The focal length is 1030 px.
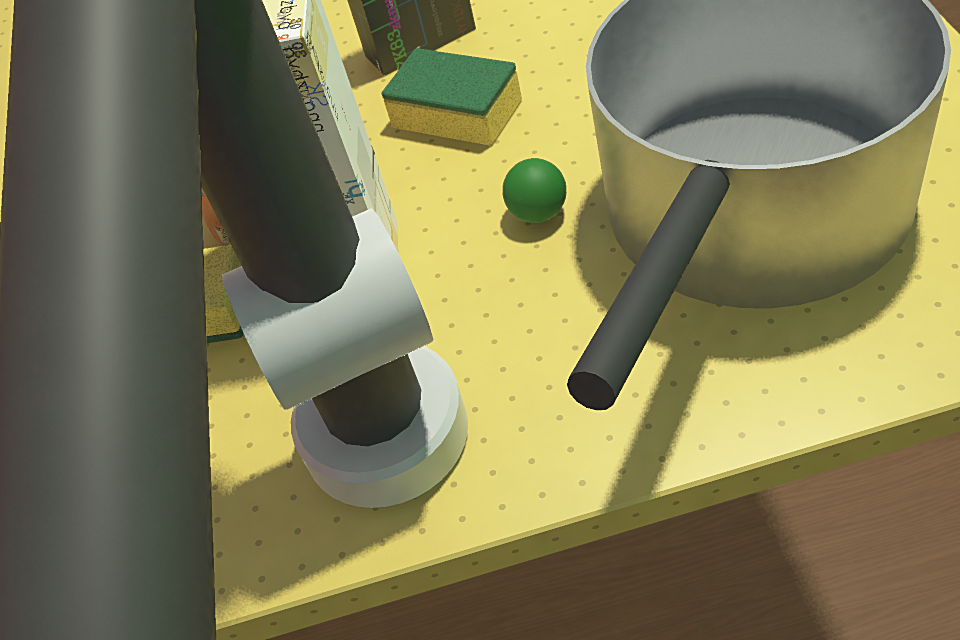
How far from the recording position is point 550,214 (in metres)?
0.676

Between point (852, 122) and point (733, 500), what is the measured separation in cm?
95.0

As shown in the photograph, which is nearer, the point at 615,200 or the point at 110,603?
the point at 110,603

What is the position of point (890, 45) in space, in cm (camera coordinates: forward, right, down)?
(63.5, 25.3, -16.9)

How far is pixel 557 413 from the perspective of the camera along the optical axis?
0.594 metres

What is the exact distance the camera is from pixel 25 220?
0.284 m

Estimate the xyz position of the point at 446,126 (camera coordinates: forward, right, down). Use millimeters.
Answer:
(757, -25, -142)

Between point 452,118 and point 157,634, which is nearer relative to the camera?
point 157,634

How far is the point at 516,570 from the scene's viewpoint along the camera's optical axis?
1.537 meters

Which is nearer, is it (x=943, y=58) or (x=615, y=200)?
(x=943, y=58)

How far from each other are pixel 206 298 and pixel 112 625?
43.8 centimetres

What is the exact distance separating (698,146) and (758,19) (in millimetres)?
91

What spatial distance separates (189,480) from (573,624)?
4.199 feet

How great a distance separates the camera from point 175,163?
30.5 cm

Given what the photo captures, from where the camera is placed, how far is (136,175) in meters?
0.292

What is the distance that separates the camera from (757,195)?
542mm

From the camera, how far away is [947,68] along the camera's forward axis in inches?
21.61
